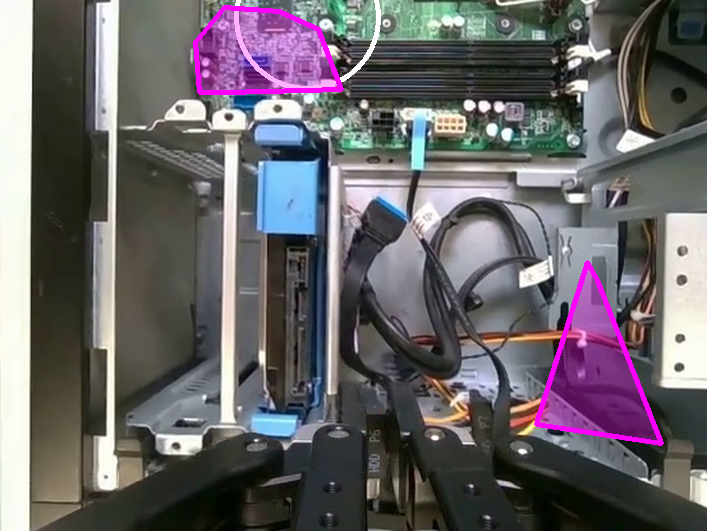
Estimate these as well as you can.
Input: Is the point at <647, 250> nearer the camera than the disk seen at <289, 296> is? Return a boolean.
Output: False
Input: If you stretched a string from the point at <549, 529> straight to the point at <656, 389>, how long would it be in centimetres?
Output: 16.1 cm
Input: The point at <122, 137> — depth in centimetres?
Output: 18.0 cm
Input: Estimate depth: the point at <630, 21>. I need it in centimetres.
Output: 32.4 cm
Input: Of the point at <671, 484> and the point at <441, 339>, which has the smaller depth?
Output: The point at <671, 484>
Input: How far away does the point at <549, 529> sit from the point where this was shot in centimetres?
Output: 10.4 cm
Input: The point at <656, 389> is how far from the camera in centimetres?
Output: 23.2 cm
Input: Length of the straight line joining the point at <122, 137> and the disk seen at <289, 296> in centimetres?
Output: 8.4 cm
